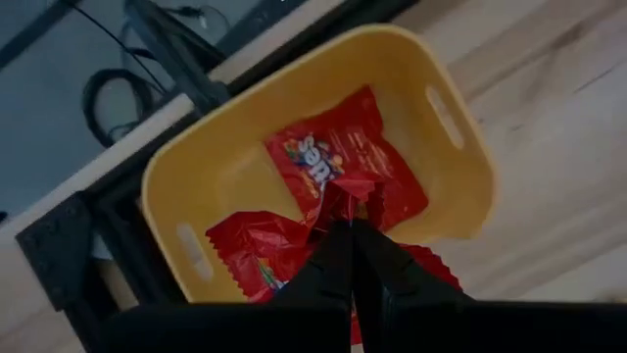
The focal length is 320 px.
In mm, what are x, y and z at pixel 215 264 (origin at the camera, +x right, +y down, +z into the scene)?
(-57, 48, 179)

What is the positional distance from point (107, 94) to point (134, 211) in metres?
1.177

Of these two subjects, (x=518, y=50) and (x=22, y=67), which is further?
(x=22, y=67)

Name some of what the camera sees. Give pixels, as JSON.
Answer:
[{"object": "red packet", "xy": [294, 249]}]

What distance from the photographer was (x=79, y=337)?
215mm

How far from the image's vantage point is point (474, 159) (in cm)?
14.0

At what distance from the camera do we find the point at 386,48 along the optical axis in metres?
0.144

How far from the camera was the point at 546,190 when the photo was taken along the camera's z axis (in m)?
0.181

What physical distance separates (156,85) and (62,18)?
46.5 centimetres

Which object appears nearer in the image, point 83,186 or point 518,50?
point 518,50

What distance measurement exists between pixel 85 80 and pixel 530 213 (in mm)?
1427

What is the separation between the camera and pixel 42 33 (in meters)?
1.178

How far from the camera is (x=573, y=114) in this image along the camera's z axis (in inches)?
6.98

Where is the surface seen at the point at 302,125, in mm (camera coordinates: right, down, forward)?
(-8, -33, 191)

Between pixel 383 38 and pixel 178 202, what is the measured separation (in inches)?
5.20

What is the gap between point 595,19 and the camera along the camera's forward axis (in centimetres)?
17.4

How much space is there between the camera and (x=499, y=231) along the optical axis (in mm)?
186

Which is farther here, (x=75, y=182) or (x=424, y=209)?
(x=75, y=182)
